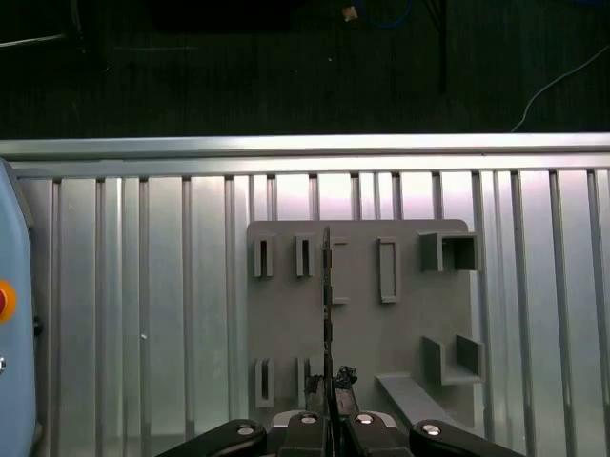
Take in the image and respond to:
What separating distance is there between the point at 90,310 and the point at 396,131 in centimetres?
104.0

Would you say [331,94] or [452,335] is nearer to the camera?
[452,335]

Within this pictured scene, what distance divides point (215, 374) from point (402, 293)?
0.187 m

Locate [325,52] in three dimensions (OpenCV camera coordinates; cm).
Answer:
(6.8, -56.7, 117.7)

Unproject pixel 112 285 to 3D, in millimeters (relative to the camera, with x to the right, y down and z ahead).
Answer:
(-174, 47, 343)

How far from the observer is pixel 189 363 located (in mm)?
343

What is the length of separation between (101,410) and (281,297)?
0.191 metres

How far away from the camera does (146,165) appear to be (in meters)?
0.350

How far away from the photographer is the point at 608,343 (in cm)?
36.1

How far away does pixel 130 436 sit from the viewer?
0.336 m

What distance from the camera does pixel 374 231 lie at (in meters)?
0.351

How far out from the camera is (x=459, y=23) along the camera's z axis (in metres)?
1.221

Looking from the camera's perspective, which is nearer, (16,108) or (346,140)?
(346,140)

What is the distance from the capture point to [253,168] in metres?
0.355

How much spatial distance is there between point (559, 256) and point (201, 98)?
1.051 m

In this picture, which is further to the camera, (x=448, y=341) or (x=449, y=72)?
(x=449, y=72)

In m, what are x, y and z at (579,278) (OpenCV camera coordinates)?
(0.268, 0.044, 0.363)

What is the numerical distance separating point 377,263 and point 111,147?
268mm

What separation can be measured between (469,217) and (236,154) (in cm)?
23.1

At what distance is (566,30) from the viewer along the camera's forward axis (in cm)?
125.0

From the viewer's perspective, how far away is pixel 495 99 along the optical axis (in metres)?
1.208
